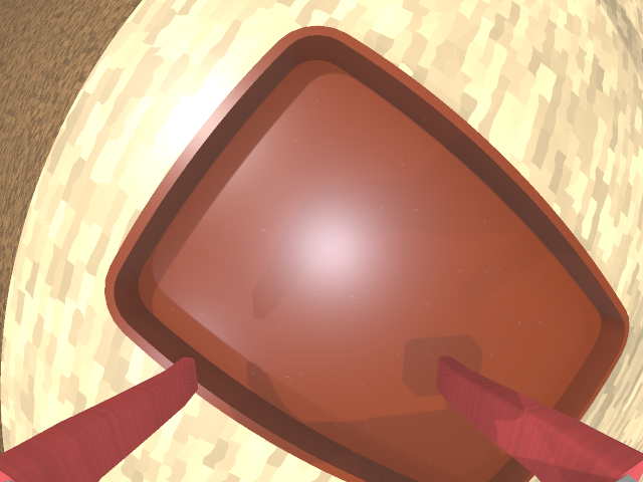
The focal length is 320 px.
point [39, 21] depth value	1006 mm
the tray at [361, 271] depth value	175 mm
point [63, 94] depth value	1035 mm
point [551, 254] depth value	179 mm
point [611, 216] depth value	184 mm
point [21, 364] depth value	172 mm
